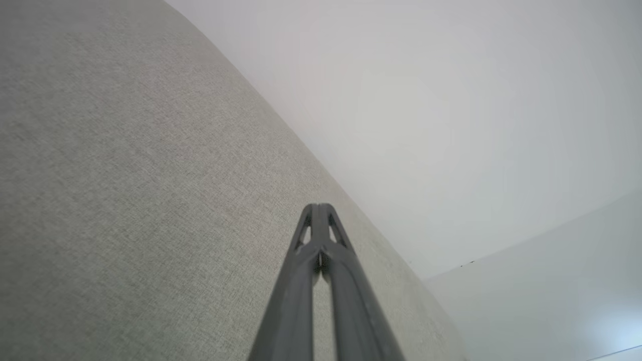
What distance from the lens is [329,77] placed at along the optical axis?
1.870 feet

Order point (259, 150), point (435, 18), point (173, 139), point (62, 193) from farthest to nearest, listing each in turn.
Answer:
point (435, 18) > point (259, 150) > point (173, 139) > point (62, 193)

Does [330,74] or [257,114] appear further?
[330,74]

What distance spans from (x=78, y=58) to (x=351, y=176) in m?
0.586

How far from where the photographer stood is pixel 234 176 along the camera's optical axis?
250 mm

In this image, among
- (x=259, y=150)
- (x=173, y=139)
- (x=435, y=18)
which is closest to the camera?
(x=173, y=139)

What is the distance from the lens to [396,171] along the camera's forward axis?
67.1cm

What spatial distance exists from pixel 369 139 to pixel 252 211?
453mm

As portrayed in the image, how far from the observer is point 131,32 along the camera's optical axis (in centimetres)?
26.4

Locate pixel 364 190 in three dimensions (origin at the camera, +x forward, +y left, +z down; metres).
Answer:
(0.712, -0.130, 0.058)

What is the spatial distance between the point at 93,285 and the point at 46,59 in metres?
0.173

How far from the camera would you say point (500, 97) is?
540mm

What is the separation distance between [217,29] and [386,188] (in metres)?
0.577

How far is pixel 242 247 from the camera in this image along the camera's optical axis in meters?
0.212

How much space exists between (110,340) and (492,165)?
30.04 inches

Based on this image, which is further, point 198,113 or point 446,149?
point 446,149

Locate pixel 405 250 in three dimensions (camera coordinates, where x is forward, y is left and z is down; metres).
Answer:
(0.810, -0.282, 0.264)

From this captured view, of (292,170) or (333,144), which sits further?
(333,144)

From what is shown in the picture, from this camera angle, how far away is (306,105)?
607mm

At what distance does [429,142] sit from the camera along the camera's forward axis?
2.028 ft

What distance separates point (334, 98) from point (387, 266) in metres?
0.389

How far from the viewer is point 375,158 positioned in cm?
65.9

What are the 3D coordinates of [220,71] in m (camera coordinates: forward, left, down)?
(0.362, 0.146, -0.146)
